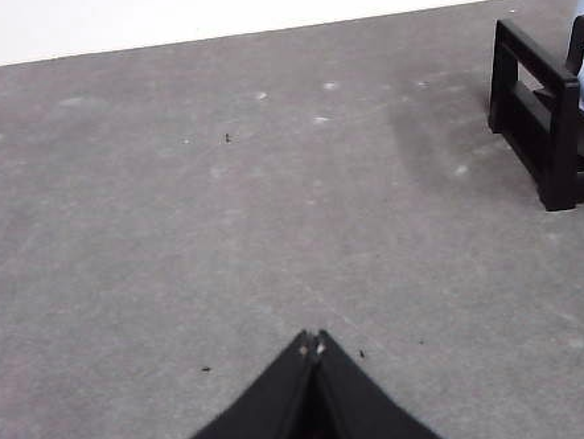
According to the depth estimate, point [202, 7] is 0.69 meters from the camera.
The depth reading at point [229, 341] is 0.29 meters.
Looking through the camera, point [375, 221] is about 0.35 meters away.
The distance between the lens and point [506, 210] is 0.35 meters.
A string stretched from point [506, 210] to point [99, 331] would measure 0.23 meters.
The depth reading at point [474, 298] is 0.29 meters.
